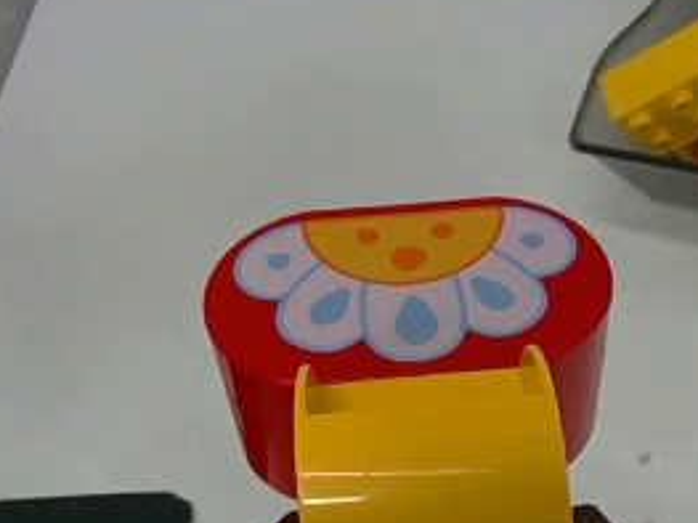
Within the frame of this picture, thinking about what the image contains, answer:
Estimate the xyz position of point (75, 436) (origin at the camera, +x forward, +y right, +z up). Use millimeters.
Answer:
(604, -152, -99)

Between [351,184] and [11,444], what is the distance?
274 mm

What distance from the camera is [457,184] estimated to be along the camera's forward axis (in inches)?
18.91

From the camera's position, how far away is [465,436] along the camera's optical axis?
0.125 m

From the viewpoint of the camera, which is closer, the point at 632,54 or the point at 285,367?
the point at 285,367

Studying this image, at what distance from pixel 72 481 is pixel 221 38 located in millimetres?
260

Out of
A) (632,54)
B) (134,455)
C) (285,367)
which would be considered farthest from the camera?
(134,455)

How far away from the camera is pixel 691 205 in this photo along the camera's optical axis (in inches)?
15.56

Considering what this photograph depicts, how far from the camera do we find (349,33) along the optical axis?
552 mm

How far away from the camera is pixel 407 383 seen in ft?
0.443

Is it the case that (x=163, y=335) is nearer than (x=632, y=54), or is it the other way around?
(x=632, y=54)

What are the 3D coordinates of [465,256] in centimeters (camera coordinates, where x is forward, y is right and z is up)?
(16.2, 1.8, 0.1)

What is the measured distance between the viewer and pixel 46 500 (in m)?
0.218

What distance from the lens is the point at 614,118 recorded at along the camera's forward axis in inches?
14.72

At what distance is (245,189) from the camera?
56.9 cm

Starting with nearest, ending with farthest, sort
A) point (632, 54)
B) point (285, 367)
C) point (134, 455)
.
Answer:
1. point (285, 367)
2. point (632, 54)
3. point (134, 455)

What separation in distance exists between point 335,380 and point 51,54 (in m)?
0.622

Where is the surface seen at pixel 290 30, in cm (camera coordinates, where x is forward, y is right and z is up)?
(58.1, -2.9, 12.0)

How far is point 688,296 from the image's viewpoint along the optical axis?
39.4 centimetres

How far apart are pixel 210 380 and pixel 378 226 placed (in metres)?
0.391

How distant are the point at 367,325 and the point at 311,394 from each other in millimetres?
20
